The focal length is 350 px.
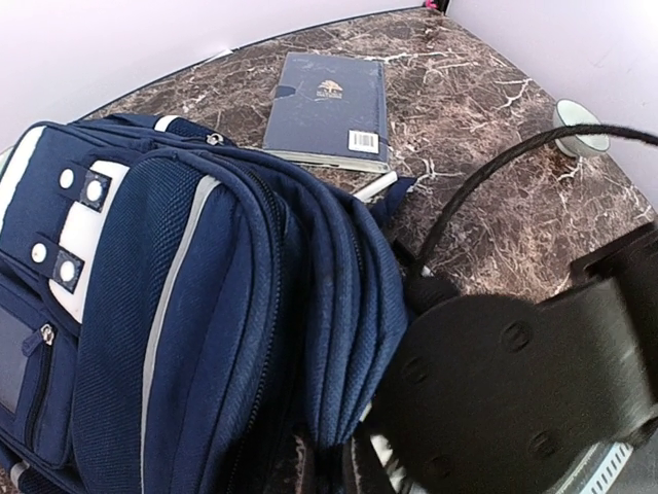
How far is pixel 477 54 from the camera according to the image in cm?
58.2

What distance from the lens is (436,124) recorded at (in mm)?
469

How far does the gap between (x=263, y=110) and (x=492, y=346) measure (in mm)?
450

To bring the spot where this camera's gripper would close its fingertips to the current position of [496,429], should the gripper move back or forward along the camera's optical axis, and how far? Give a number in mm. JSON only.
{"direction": "back", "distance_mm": 22}

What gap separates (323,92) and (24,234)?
0.401 metres

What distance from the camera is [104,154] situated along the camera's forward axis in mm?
159

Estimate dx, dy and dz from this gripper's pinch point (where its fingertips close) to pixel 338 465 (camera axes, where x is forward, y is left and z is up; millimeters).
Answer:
(-17, -2, 1)

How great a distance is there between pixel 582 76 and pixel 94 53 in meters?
0.881

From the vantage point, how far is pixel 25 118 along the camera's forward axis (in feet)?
1.273

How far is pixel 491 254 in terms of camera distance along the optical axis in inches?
14.96

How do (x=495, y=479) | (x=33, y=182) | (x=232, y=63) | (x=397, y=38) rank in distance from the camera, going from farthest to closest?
(x=397, y=38)
(x=232, y=63)
(x=33, y=182)
(x=495, y=479)

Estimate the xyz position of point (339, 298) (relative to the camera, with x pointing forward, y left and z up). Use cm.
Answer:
(8.2, -0.5, -1.2)

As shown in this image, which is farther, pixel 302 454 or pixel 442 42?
pixel 442 42

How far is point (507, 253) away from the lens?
1.254 ft

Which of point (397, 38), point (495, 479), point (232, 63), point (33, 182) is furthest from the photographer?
point (397, 38)

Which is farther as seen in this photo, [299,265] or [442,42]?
[442,42]

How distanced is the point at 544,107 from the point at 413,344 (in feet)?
2.146

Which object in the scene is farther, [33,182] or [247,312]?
[33,182]

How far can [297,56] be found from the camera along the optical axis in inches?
19.21

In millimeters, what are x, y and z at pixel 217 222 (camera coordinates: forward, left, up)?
(105, 31, 8)

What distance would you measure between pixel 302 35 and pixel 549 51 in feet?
1.698

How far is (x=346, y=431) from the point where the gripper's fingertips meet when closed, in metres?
0.022

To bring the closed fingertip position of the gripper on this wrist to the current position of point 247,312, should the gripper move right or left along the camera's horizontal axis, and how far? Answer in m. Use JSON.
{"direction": "left", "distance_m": 0.021}

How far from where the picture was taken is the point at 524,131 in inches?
19.15

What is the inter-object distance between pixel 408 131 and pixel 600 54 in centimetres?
47.3

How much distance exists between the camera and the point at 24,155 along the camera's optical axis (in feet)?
0.513

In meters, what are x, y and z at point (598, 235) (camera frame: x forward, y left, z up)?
(0.409, -0.413, 0.020)
